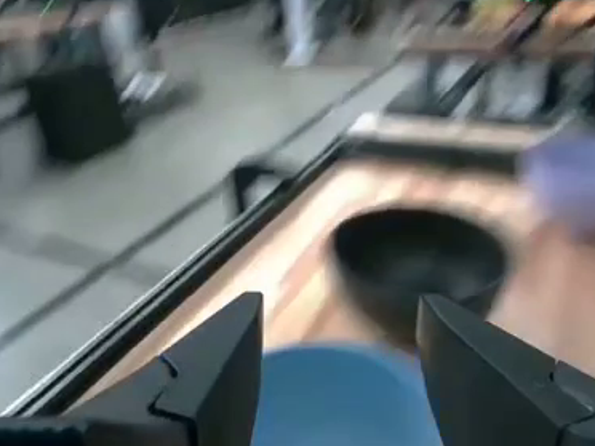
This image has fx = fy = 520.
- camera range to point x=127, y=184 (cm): 316
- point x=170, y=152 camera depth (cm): 358
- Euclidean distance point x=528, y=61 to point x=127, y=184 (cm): 240
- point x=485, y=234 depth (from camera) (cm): 43
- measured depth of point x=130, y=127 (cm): 379
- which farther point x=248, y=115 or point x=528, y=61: point x=248, y=115
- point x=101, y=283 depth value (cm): 224
